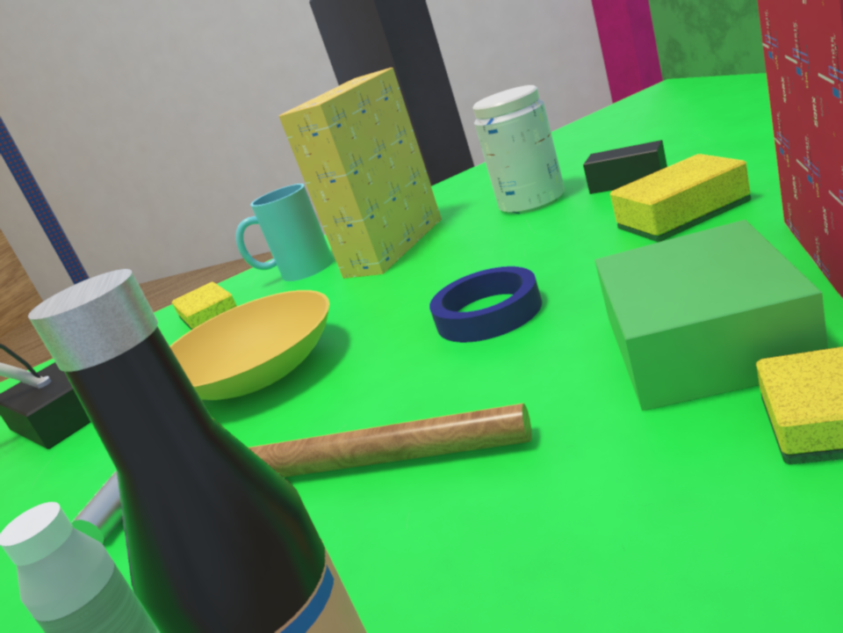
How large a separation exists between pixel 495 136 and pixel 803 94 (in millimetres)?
400

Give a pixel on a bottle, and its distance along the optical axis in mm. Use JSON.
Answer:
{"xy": [69, 577], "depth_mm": 353}

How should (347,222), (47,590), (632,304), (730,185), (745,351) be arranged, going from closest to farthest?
(47,590), (745,351), (632,304), (730,185), (347,222)

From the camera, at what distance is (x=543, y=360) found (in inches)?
21.80

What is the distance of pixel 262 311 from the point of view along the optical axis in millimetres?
770

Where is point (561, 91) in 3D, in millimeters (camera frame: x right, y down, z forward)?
(636, -1019, 3270)

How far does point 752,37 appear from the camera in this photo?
1106 mm

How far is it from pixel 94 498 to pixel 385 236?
0.44 metres

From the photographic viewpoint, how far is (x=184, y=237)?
160.32 inches

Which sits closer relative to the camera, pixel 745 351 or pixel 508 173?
pixel 745 351

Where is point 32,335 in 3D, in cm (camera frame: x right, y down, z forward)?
(-217.2, 10.5, 401.4)

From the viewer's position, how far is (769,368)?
0.41 metres

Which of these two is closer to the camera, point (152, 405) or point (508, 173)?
point (152, 405)

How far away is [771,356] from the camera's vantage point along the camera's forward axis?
43.5cm

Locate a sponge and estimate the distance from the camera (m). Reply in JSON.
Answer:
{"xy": [203, 304], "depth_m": 0.876}

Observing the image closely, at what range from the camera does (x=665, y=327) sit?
1.425ft

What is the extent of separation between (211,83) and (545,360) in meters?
3.48

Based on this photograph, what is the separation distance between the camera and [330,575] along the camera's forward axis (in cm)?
25.0

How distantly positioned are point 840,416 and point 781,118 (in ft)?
0.97
